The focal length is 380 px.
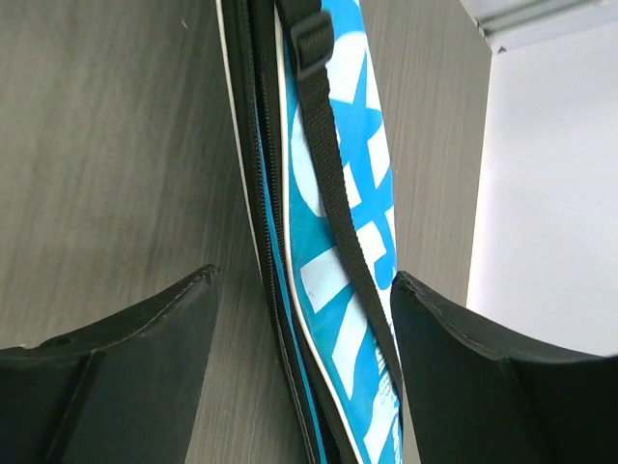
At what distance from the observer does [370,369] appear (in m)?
0.233

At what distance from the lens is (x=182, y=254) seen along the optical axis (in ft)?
0.785

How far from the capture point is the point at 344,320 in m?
0.213

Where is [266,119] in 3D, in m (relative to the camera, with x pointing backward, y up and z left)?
(-0.151, 0.045, 0.018)

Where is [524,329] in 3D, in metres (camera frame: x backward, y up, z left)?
(-0.523, -0.136, -0.299)

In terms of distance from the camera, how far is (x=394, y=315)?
0.141m

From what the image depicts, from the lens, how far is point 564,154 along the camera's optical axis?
0.535 meters

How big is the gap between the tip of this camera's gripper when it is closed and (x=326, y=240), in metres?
0.048

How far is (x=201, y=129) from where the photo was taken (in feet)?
0.809

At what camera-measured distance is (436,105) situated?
47.6 centimetres

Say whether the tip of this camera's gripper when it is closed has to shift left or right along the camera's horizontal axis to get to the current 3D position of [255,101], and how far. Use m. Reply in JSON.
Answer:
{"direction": "left", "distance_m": 0.019}

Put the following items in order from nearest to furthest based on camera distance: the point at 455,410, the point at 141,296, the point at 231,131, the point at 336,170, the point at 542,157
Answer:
the point at 455,410 < the point at 336,170 < the point at 141,296 < the point at 231,131 < the point at 542,157

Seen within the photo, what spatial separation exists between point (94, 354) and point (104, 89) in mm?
188

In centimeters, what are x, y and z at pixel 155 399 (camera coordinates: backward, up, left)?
(-8.9, -4.0, 3.7)

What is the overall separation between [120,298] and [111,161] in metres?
0.076

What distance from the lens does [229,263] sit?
0.264 m

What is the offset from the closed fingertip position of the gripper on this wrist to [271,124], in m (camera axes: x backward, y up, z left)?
(-0.002, 0.061, 0.013)

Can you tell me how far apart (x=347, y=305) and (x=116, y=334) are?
149 mm

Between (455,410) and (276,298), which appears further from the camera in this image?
(276,298)

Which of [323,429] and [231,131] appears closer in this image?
[323,429]

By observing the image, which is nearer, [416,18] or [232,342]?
[232,342]

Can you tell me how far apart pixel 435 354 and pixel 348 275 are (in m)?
0.116

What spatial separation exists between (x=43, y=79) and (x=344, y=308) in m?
0.194

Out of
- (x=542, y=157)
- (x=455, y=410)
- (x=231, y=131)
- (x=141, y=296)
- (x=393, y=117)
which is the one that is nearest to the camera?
(x=455, y=410)

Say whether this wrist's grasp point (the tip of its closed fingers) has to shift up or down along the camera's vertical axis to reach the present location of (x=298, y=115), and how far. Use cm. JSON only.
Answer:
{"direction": "up", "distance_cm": 6.6}

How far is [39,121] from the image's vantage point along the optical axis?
0.184m

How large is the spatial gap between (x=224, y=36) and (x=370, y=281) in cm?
14.9
